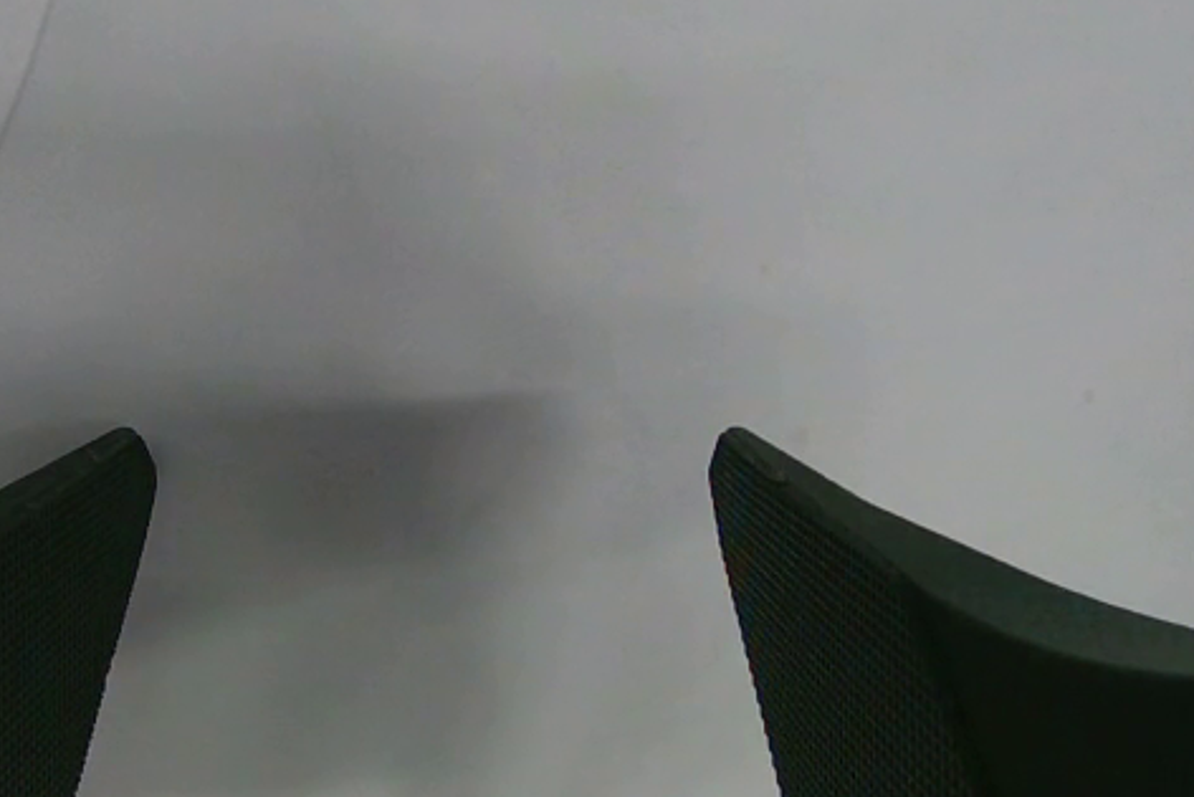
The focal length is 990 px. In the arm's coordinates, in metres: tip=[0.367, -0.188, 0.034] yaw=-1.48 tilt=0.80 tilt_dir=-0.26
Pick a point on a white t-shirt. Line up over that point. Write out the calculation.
White t-shirt: pixel (428, 117)
Where the gripper would land: (394, 429)
Gap right in the image ≈ 0.007 m
Gap up in the image ≈ 0.052 m
Image right, in the arm's axes = (cos(yaw), sin(yaw)) = (cos(-1.48), sin(-1.48)) = (0.091, -0.996)
Image up, in the arm's axes = (-sin(yaw), cos(yaw)) = (0.996, 0.091)
Move = gap right × image right + gap up × image up = 0.007 × (0.091, -0.996) + 0.052 × (0.996, 0.091) = (0.052, -0.002) m
New position = tip + move = (0.367, -0.188) + (0.052, -0.002) = (0.419, -0.190) m
Distance to move = √(0.052² + (-0.002)²) = 0.052 m
Already lined up (within 0.02 m)? 0.052 ≥ 0.02, so no
